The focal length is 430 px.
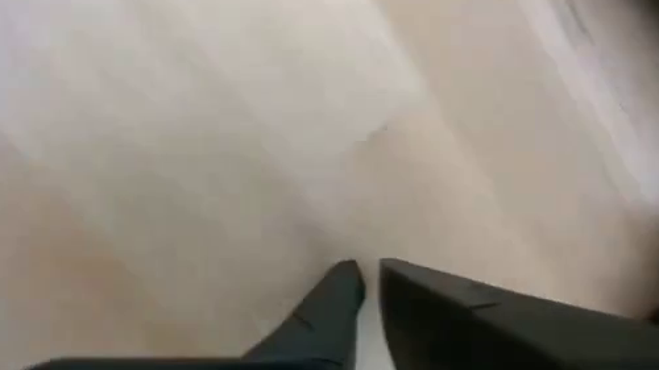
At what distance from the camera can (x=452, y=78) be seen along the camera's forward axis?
11.7 cm

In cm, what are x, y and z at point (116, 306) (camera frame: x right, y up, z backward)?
(-4.7, -2.7, -9.2)

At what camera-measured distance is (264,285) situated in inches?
4.01

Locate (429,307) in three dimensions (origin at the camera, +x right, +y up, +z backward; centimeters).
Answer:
(1.7, -2.1, -7.3)

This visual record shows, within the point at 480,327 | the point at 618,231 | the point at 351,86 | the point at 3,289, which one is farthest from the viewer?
the point at 618,231

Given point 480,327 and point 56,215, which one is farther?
point 56,215

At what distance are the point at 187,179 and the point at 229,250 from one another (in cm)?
1.9

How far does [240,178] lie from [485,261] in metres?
0.07

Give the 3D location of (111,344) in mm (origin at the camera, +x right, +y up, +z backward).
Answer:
(-48, -35, -92)

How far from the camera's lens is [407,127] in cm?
11.3

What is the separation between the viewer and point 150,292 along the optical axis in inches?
3.70

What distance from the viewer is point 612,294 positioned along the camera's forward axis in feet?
0.45

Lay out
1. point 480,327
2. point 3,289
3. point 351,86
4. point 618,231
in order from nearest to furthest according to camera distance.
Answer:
point 480,327
point 3,289
point 351,86
point 618,231

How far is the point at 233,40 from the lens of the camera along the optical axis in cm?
9.9

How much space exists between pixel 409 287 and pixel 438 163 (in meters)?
0.04

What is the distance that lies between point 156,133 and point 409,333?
0.07 metres

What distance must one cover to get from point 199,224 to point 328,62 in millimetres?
50

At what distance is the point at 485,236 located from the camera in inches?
4.78

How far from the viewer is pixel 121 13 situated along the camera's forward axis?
0.09 meters

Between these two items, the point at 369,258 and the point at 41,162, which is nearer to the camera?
the point at 41,162

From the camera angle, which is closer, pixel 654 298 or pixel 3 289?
pixel 3 289

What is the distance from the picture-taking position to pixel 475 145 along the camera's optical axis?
0.394ft
